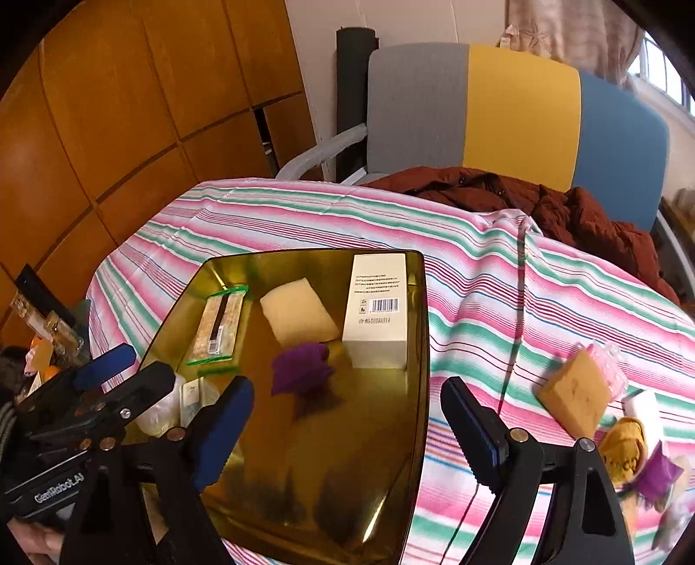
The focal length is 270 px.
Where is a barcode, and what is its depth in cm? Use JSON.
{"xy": [385, 305], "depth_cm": 21.3}
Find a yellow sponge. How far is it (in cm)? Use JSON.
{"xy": [298, 315], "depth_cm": 24.7}
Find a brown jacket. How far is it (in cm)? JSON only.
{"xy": [543, 204], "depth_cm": 52.3}
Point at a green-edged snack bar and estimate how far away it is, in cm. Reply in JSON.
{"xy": [220, 328], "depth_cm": 26.9}
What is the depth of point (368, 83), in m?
0.73
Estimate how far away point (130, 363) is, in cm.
15.0
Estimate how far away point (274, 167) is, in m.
1.13
